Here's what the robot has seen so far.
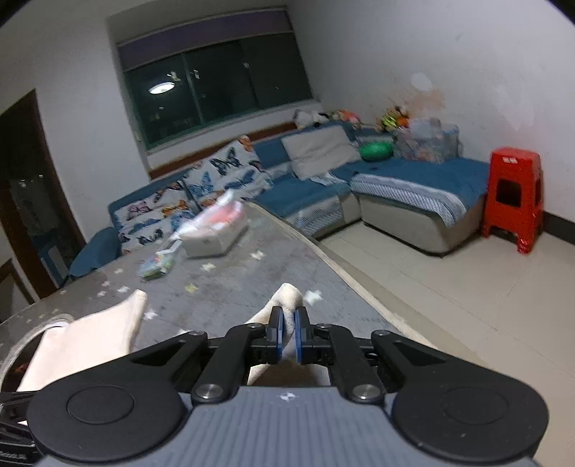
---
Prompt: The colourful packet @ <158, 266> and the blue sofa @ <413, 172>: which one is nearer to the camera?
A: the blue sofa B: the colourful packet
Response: B: the colourful packet

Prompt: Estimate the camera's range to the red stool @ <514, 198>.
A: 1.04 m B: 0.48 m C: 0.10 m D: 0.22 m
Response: A: 1.04 m

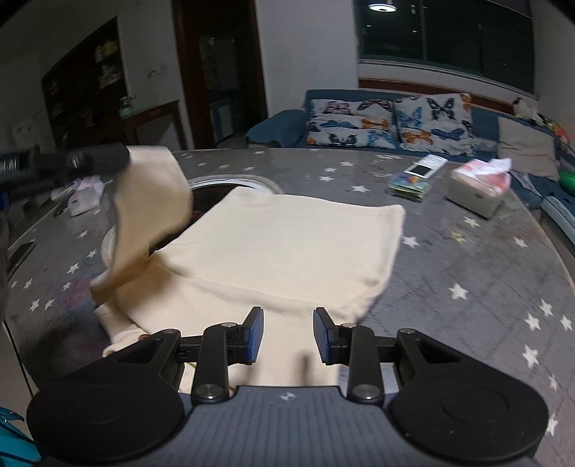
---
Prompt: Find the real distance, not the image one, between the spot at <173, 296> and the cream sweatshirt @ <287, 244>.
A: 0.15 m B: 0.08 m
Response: A: 0.15 m

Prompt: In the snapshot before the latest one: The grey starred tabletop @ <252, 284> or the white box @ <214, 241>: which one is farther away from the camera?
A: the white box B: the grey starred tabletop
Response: A: the white box

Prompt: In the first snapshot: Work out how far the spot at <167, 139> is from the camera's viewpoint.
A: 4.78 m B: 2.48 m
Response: B: 2.48 m

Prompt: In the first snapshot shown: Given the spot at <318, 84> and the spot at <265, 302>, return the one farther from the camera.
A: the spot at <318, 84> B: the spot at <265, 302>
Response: A: the spot at <318, 84>

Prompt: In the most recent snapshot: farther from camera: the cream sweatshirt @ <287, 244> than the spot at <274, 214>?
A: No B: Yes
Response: A: No

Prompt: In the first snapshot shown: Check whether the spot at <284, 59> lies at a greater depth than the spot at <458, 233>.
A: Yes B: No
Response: A: Yes

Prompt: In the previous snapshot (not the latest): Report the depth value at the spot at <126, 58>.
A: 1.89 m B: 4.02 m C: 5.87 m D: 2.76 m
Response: A: 1.89 m

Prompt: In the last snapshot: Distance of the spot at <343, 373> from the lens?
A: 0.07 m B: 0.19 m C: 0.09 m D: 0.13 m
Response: B: 0.19 m

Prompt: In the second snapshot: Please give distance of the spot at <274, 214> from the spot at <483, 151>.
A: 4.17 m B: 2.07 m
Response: B: 2.07 m

